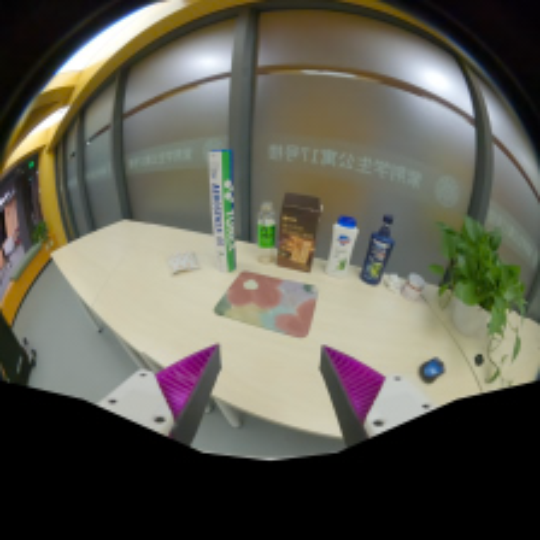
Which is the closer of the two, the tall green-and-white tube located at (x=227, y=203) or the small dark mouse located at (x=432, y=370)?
The small dark mouse
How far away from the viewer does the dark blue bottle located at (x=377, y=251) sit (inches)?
About 23.5 in
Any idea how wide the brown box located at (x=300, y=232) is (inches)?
About 4.1 in
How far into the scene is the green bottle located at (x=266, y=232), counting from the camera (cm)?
About 68.0 cm
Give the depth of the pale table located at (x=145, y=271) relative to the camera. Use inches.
About 26.9 in
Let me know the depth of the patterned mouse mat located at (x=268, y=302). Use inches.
About 22.9 in
